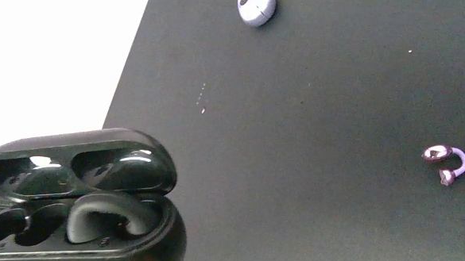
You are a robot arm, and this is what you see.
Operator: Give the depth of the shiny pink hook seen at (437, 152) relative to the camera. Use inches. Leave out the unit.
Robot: 9.5
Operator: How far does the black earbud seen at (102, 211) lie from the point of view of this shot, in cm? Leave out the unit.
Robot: 9.5
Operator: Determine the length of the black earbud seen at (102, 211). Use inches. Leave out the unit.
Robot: 1.0
